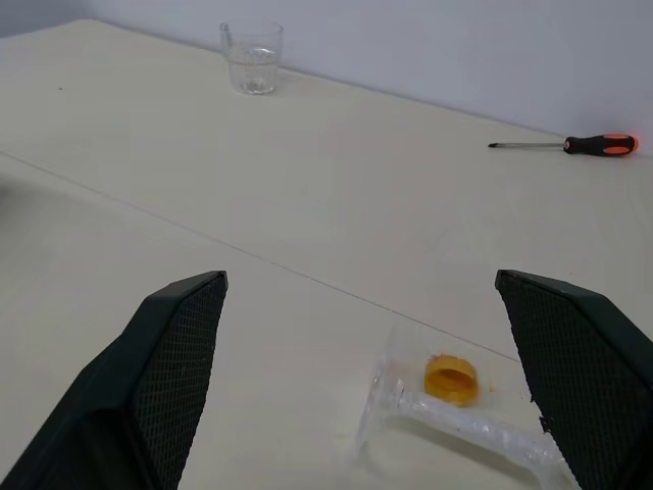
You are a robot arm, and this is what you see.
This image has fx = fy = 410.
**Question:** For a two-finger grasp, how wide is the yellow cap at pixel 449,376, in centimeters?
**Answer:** Around 3.4 centimeters

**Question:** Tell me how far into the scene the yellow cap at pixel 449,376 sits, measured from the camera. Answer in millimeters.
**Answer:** Around 244 millimeters

